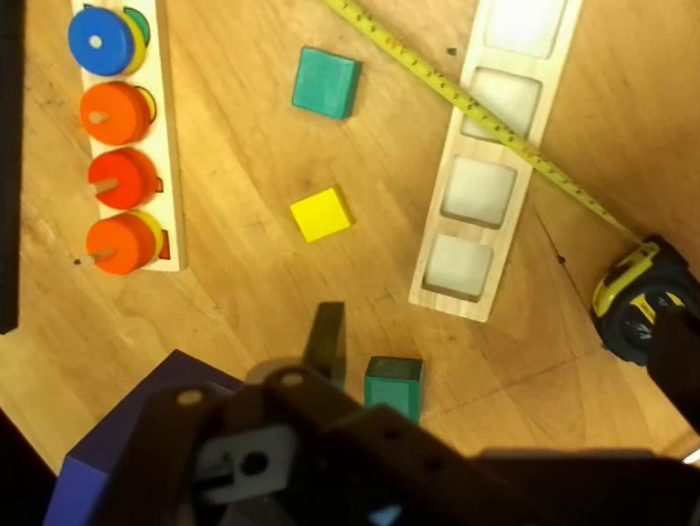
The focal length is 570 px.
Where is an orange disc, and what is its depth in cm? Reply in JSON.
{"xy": [114, 117], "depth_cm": 33.9}
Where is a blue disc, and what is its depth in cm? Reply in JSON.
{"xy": [100, 40], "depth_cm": 32.6}
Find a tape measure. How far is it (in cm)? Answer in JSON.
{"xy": [648, 282], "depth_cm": 32.1}
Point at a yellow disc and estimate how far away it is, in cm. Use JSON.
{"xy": [132, 25], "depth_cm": 33.4}
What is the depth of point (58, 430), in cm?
46.4
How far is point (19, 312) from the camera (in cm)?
43.2
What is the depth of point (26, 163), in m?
0.39
